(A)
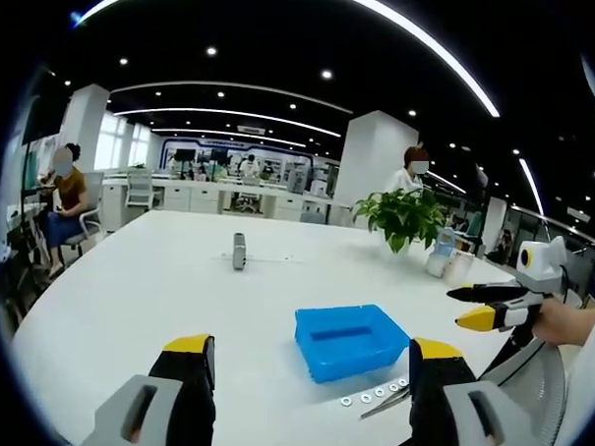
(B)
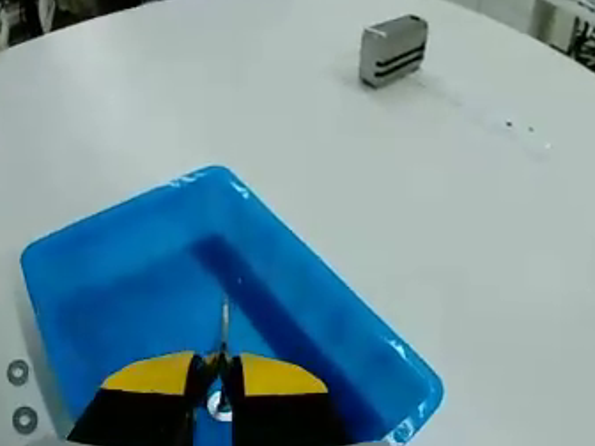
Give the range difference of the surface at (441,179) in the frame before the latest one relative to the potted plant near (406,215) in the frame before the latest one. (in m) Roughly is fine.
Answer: 3.5m.
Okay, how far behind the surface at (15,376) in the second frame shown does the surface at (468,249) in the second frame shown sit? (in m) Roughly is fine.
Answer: 0.1m behind.
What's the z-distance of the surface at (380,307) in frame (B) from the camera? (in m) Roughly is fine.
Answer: 0.2m or so.
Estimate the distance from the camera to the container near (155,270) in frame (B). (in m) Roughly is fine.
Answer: 0.2m or so.
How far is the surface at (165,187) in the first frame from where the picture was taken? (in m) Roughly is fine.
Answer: 2.3m or so.
